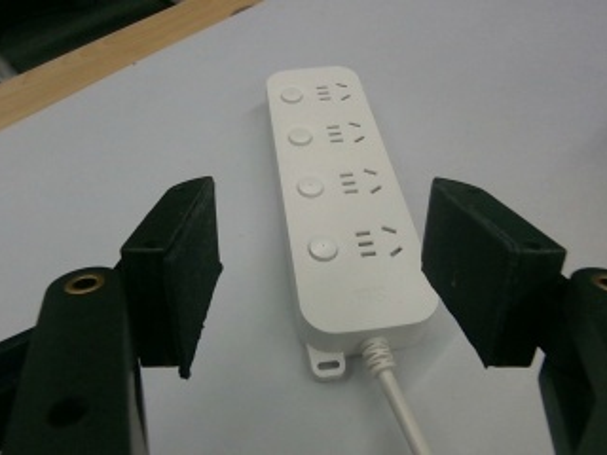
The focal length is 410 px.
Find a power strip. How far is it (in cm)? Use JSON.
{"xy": [367, 294], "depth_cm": 19.9}
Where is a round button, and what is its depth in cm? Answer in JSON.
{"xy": [321, 243], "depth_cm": 21.5}
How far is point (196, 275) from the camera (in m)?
0.091
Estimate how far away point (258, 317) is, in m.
0.226
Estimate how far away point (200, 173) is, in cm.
28.9
